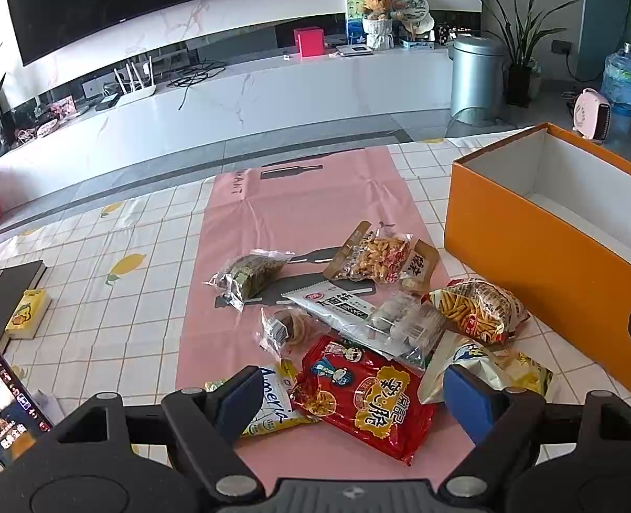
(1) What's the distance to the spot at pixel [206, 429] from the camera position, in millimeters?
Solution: Estimated at 79 mm.
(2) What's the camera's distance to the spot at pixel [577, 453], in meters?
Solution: It's about 0.056 m away.
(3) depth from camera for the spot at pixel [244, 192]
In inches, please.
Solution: It's roughly 22.9 in from the lens.
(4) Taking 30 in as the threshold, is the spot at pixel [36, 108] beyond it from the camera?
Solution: Yes
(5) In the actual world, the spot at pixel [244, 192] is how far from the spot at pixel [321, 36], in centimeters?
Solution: About 143.2 cm, straight-line.
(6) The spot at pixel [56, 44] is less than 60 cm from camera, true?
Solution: No
